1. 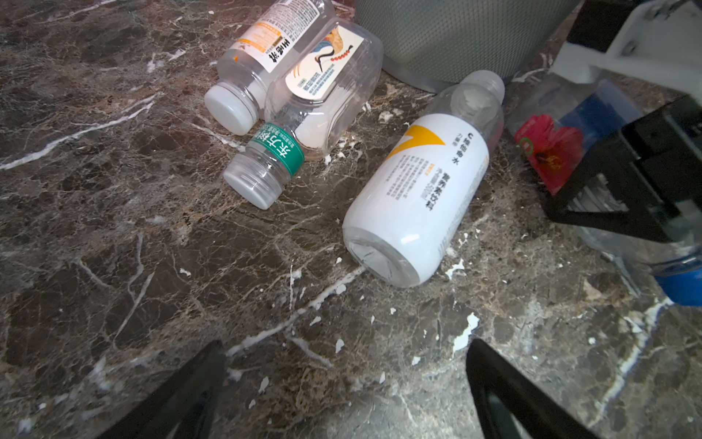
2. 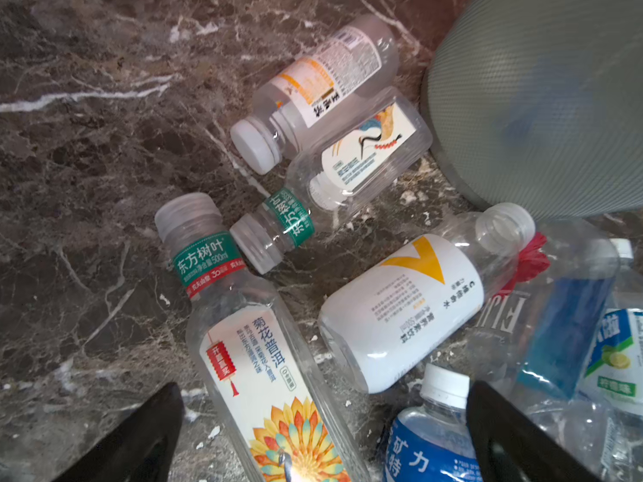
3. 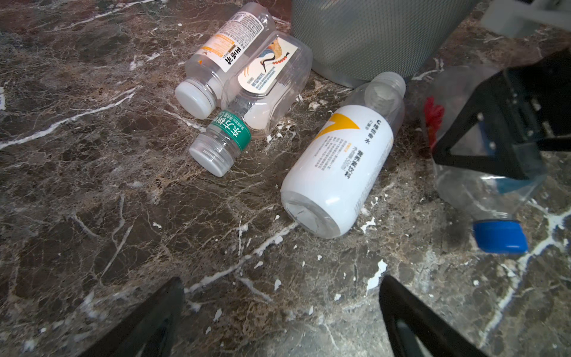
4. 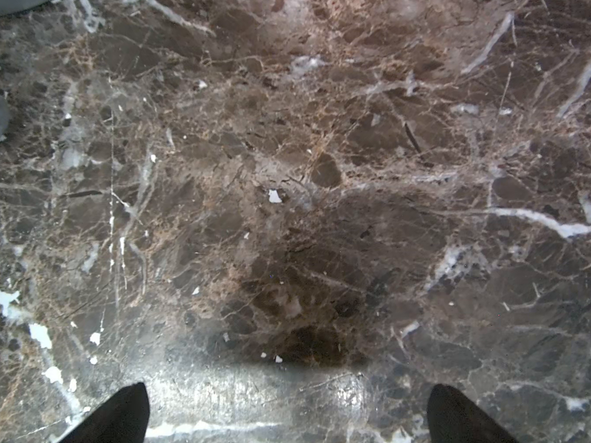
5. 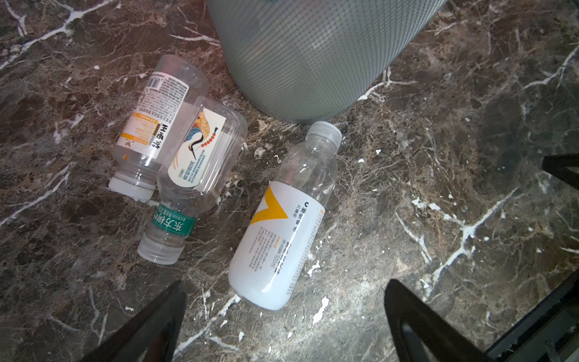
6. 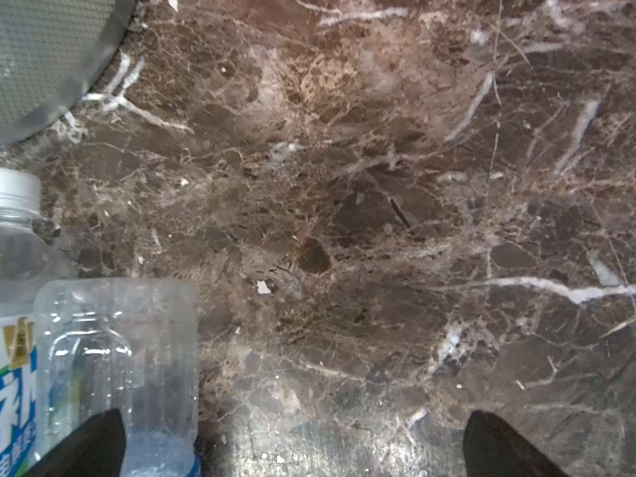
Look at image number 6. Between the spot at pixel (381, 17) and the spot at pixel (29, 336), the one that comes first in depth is the spot at pixel (29, 336).
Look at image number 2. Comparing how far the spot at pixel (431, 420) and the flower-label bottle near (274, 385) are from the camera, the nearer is the flower-label bottle near (274, 385).
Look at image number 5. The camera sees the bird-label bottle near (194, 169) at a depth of one hundred ninety-nine millimetres.
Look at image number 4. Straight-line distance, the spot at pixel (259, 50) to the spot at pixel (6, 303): one hundred eighty-two millimetres.
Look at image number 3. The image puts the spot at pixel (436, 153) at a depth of one hundred ninety-six millimetres.
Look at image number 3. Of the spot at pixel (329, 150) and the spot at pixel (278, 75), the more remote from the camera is the spot at pixel (278, 75).
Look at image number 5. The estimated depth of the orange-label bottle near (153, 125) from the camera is two hundred eight millimetres.
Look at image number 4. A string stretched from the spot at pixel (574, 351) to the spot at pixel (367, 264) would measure one hundred seventeen millimetres.
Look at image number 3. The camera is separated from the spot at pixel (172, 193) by two hundred eight millimetres.
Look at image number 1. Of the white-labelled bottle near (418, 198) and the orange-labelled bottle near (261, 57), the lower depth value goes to the white-labelled bottle.
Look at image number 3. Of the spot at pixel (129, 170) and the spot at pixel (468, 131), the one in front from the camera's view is the spot at pixel (468, 131).
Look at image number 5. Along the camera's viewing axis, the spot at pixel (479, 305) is two hundred fifty-two millimetres out.
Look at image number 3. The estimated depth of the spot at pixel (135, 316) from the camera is sixty-eight millimetres.
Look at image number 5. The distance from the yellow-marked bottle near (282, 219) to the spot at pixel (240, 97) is one hundred seventy-seven millimetres.
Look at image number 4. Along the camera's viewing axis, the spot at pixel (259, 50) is one hundred sixty-three millimetres out.
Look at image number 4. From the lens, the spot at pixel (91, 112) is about one hundred fifty-seven millimetres away.
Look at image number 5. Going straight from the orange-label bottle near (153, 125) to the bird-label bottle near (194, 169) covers sixty-two millimetres.
